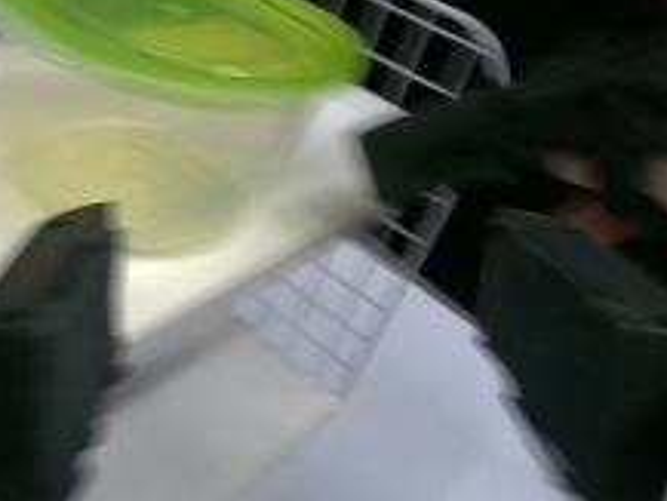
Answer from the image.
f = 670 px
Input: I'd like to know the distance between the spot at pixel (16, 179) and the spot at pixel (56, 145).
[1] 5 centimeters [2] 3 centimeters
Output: 2
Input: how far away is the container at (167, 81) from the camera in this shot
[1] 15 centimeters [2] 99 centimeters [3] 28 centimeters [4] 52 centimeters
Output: 1
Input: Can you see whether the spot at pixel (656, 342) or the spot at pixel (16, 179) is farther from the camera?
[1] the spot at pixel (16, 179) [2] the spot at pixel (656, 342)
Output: 1
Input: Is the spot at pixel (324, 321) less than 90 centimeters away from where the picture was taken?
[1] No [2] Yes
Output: 2
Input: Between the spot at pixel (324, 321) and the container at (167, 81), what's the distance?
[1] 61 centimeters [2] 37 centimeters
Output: 2
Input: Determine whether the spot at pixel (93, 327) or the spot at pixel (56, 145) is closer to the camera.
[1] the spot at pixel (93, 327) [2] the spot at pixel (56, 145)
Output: 1
